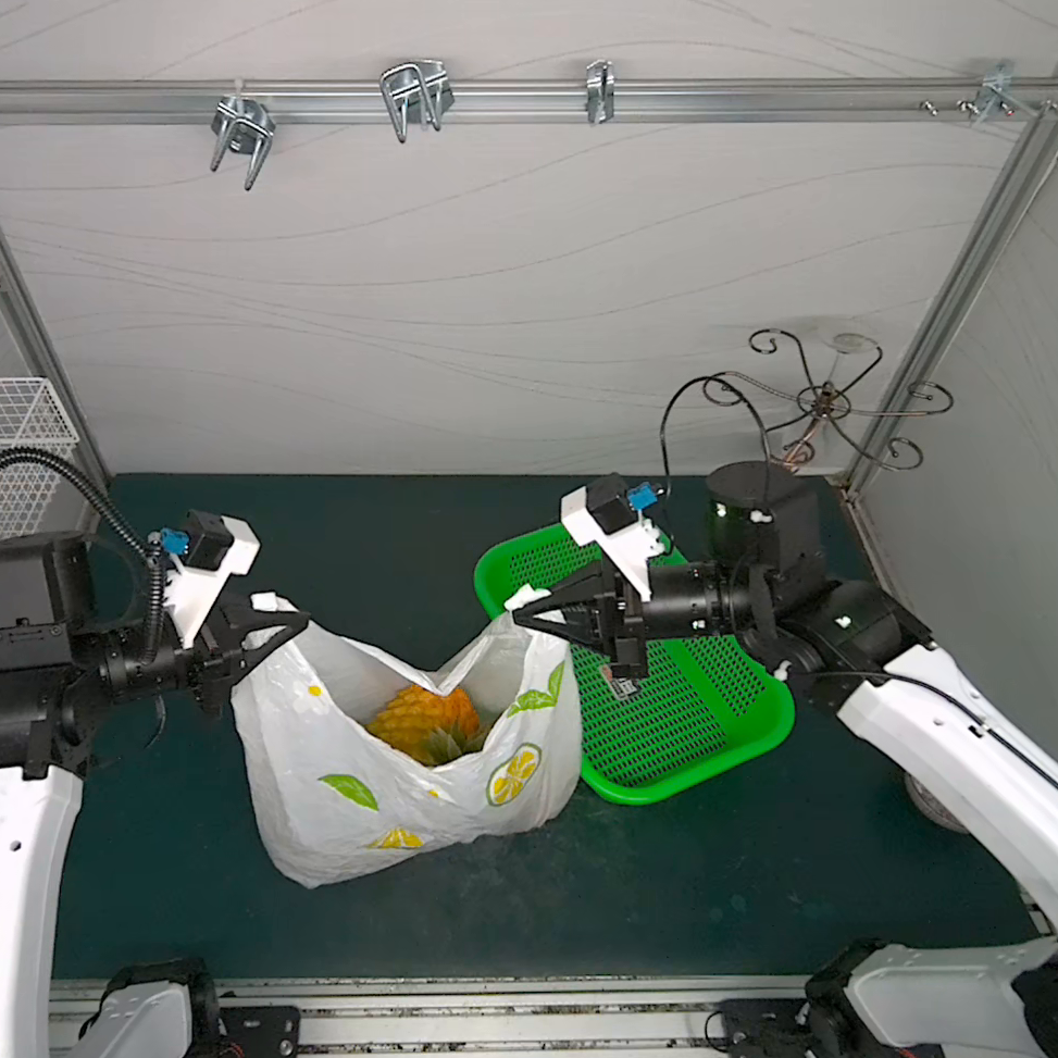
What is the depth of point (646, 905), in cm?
83.6
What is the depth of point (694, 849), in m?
0.89
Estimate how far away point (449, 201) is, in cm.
93.3
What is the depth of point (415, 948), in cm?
81.4
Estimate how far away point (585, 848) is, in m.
0.88
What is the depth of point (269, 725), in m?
0.67
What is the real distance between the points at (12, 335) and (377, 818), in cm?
78.2
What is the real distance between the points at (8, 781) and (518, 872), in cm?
57.1
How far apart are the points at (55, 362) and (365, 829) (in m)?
0.78
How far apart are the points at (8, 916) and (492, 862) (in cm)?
55.4
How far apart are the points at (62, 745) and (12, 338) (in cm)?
76.4
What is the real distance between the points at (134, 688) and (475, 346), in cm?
71.1
